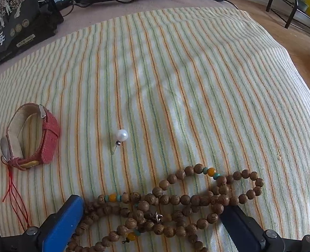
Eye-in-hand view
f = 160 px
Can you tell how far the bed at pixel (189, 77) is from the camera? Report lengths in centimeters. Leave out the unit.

14.2

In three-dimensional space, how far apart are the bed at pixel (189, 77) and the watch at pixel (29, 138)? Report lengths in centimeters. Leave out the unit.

16.2

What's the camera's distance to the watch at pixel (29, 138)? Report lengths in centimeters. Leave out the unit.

12.4

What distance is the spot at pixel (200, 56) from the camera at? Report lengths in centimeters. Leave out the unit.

15.4

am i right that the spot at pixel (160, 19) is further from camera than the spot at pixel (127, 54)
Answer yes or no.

yes

